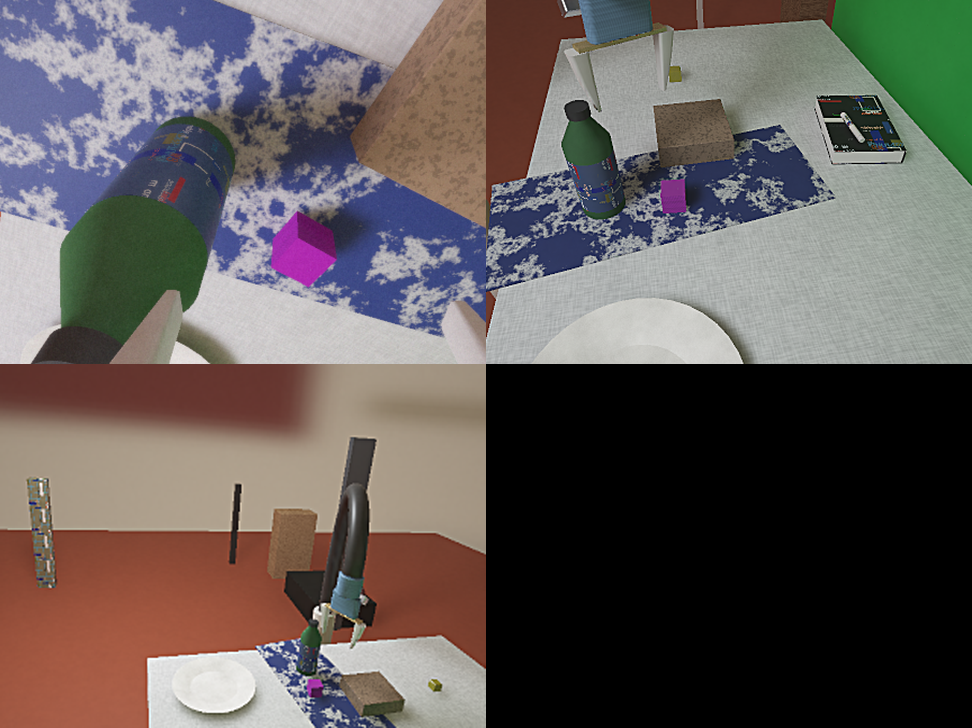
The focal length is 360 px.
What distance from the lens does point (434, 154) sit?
20.2 cm

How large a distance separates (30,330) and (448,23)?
0.471 m

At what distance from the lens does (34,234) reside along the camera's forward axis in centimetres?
32.8

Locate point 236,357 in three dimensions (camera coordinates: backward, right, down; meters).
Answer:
(-0.387, -0.006, 0.196)

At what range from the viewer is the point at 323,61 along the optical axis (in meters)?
0.225

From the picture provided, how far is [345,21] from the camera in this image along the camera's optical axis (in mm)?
216

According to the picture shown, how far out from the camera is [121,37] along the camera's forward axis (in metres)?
0.234

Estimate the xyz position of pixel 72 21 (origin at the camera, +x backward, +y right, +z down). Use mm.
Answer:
(-233, -103, -97)

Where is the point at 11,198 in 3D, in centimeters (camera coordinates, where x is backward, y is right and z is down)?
(-30.7, -19.0, 1.4)

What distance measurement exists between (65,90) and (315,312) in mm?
280

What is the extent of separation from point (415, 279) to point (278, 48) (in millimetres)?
224

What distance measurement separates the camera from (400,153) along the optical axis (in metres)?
0.204

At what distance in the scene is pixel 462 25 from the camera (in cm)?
17.0

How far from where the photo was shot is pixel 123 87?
0.818ft

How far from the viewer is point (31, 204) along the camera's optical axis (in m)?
0.308
